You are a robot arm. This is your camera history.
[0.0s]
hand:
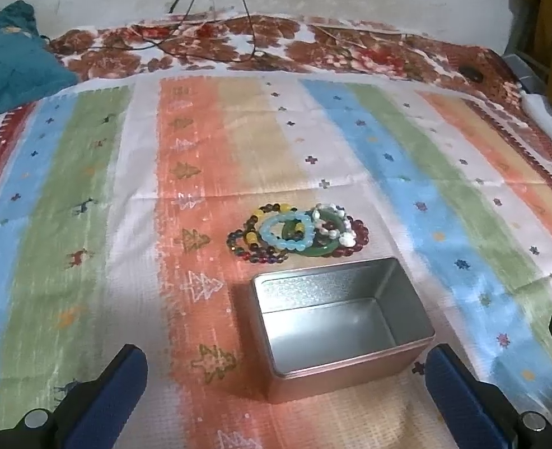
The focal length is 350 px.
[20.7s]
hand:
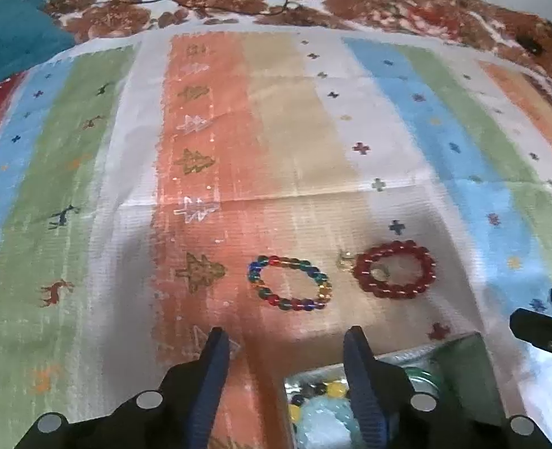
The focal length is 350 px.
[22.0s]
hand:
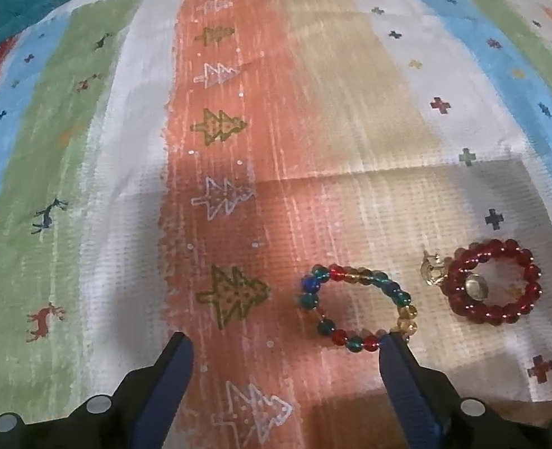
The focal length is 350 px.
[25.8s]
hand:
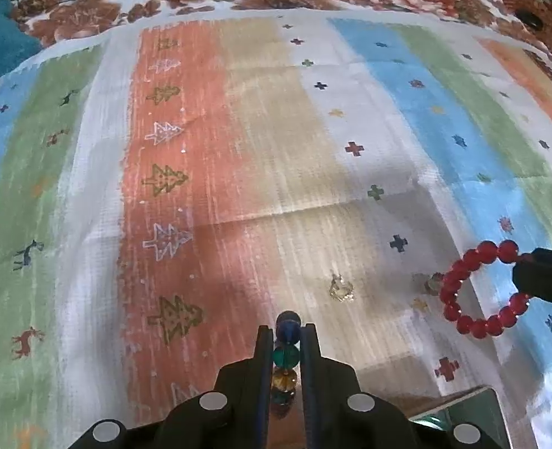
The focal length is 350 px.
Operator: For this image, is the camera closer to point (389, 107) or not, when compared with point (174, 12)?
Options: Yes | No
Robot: Yes
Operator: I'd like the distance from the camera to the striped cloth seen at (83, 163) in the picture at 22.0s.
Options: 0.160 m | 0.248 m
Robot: 0.248 m
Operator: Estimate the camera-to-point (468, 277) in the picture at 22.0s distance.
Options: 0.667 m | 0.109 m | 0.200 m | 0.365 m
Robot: 0.200 m
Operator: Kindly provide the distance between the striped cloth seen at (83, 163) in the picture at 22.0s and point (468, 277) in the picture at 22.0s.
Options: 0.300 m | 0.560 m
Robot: 0.300 m
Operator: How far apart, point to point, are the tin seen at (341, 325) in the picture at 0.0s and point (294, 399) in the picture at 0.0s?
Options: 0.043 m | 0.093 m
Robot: 0.093 m
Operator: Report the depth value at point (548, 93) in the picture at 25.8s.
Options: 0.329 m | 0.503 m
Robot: 0.503 m
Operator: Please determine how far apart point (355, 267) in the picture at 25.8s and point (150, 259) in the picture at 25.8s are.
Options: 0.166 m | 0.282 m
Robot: 0.166 m
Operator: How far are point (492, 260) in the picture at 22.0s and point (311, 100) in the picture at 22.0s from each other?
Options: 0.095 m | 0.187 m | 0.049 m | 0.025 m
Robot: 0.187 m
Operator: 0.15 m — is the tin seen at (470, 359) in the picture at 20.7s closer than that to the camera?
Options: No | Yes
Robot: No
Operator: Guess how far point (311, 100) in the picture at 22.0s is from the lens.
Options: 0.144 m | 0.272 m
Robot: 0.272 m
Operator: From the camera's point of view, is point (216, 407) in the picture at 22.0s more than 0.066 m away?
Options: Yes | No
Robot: Yes
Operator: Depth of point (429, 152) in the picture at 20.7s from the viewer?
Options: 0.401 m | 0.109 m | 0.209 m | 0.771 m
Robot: 0.401 m
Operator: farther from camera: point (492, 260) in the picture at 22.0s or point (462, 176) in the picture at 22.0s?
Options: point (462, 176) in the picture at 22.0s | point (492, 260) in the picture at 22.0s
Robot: point (462, 176) in the picture at 22.0s
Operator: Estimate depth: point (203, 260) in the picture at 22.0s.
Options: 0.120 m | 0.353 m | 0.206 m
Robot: 0.206 m
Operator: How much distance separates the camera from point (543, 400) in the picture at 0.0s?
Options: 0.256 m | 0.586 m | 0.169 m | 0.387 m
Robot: 0.256 m
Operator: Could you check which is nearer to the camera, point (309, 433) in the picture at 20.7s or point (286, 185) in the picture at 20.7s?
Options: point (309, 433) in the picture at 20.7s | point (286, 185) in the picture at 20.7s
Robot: point (309, 433) in the picture at 20.7s
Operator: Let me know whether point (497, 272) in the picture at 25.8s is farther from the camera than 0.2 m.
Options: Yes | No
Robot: Yes
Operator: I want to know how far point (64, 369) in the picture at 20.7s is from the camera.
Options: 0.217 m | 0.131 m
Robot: 0.217 m
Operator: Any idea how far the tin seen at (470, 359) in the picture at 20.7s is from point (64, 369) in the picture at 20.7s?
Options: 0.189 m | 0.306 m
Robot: 0.306 m
